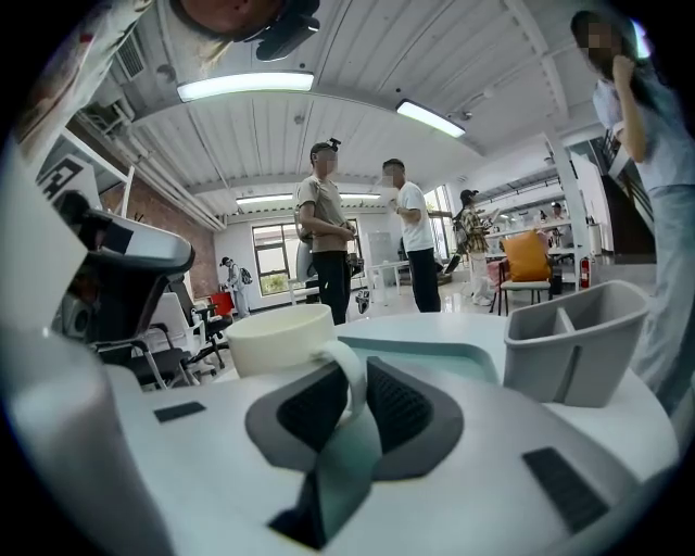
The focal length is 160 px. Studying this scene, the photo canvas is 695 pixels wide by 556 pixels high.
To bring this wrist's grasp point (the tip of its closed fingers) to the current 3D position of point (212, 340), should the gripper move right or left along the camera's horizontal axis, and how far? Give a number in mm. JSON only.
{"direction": "left", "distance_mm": 1645}

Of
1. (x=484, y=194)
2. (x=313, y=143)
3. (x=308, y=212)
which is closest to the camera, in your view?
(x=308, y=212)

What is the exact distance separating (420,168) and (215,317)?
4820mm

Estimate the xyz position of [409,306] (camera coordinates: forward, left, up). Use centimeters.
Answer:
(267.6, -95.3, -50.2)

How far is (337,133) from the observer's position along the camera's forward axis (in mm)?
2065

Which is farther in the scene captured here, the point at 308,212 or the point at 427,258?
the point at 427,258

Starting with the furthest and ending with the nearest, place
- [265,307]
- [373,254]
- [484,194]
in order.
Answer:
[373,254] → [265,307] → [484,194]

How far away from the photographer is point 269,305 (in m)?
4.533

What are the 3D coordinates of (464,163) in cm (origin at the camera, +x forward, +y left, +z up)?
(298.2, -261.5, 269.5)

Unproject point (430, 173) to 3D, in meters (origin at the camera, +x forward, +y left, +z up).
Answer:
(3.572, -1.971, 2.670)

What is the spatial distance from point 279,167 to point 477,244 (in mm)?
3526

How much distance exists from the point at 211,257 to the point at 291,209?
2682mm

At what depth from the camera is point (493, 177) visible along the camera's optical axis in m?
3.349

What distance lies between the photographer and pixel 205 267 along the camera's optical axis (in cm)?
324.1

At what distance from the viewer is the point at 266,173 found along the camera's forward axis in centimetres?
267.0

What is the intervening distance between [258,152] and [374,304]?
3456mm

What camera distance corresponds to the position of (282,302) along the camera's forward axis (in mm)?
4686

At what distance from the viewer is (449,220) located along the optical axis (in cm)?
498.1

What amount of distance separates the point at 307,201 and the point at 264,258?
4078mm

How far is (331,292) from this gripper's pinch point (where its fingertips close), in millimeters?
1153

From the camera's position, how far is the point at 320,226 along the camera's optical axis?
3.742 ft

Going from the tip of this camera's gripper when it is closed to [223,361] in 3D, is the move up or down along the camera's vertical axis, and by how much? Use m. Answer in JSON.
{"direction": "down", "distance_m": 0.954}

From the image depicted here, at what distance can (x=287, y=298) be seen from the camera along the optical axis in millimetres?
4740

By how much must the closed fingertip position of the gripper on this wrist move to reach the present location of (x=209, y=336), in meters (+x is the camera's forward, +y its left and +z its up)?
(1.300, 1.587, -0.598)

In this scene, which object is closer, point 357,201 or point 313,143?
point 313,143

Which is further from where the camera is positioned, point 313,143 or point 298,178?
point 298,178

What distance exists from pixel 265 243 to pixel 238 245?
0.791m
